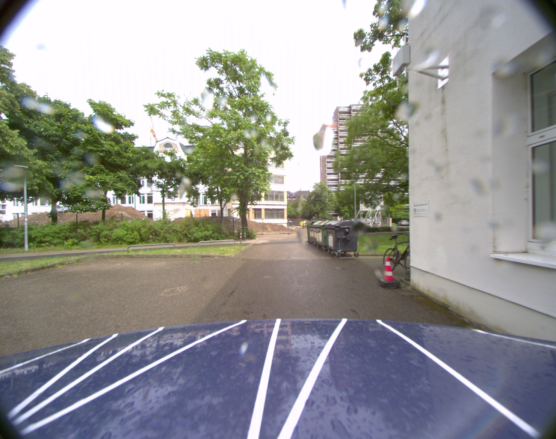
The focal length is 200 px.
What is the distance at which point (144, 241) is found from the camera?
1365 cm

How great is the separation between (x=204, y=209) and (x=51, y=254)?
37617 mm

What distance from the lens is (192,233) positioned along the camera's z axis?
13.9m

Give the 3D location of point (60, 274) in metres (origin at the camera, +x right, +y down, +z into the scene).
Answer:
(-7.09, 1.69, 6.33)

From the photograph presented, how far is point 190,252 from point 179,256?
918 mm

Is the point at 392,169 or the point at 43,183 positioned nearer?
the point at 43,183

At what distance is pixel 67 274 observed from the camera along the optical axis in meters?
6.28

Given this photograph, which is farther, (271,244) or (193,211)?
(193,211)

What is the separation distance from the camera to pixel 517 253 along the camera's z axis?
2367 mm

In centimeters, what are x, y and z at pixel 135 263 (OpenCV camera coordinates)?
(-562, 164, 766)

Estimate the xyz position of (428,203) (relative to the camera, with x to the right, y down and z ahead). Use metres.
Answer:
(2.63, -0.32, 3.44)

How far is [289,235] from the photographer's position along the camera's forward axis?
25.2 meters

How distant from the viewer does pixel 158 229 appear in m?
13.1

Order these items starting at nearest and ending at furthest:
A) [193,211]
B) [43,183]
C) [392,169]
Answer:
1. [43,183]
2. [392,169]
3. [193,211]

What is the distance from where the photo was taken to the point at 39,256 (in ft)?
33.0

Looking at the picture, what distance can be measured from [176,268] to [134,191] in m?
10.0

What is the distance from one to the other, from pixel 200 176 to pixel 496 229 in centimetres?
1618

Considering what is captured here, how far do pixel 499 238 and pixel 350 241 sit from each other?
494 centimetres

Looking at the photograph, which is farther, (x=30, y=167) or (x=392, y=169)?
(x=392, y=169)

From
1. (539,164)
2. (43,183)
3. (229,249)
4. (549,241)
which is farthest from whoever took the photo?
(43,183)

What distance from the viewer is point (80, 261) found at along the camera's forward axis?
302 inches

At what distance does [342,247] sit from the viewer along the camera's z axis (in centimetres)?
733

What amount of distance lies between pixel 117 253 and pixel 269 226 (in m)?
24.9
